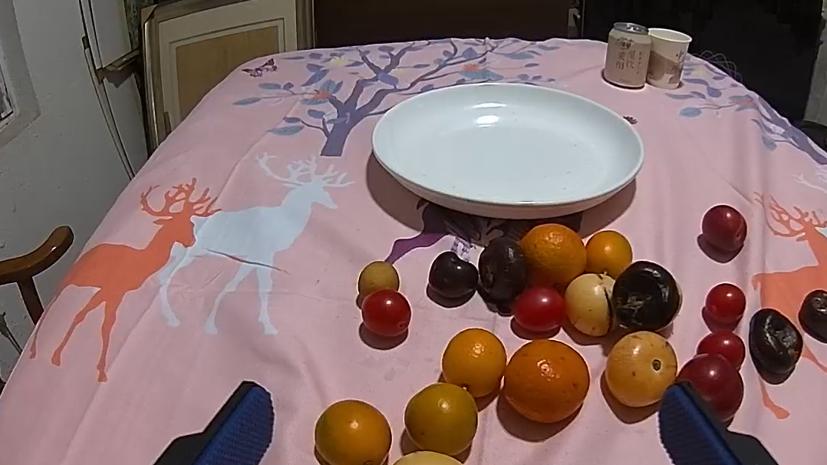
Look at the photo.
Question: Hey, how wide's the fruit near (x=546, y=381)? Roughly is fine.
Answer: 44 mm

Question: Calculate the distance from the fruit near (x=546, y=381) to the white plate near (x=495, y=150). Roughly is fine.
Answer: 296 mm

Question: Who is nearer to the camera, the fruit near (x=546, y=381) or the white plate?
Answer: The fruit

